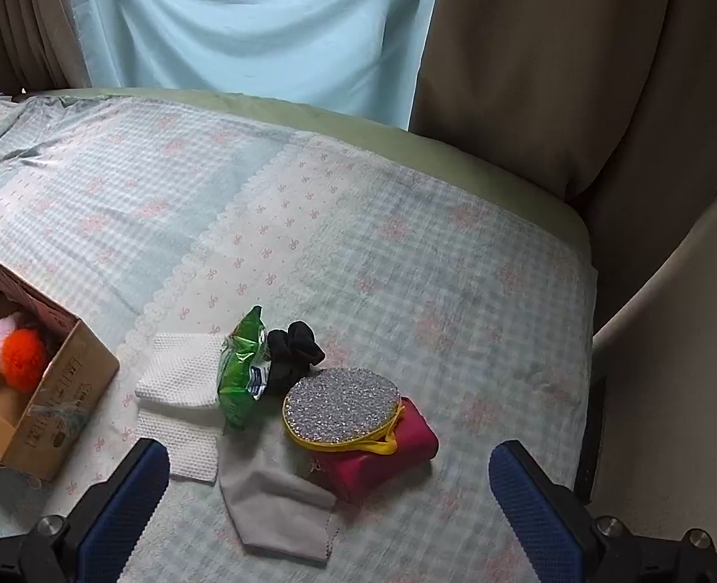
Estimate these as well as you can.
Depth reading at the grey cloth at (278,507) in centimetres?

29.3 centimeters

Straight-line distance, the point at (139,244) to the point at (621,256) in centimetres?

81.9 centimeters

distance from camera to the cardboard box at (14,382) in centimetres?

28.9 centimeters

How far into the scene is the point at (407,338), counting from the camera in centimetres?

41.8 centimeters

Find the distance between the white napkins at (176,401) and the camera. Give it in centimetres.

33.4 centimeters

Measured from the camera, is the point at (18,414) farther than the point at (265,181)? Answer yes or no.

No

Depth of the point at (621,256) from the viewer in centimetres?

60.5 centimeters

What's the camera's distance to the point at (475,356) in centimetres?

41.1 centimeters

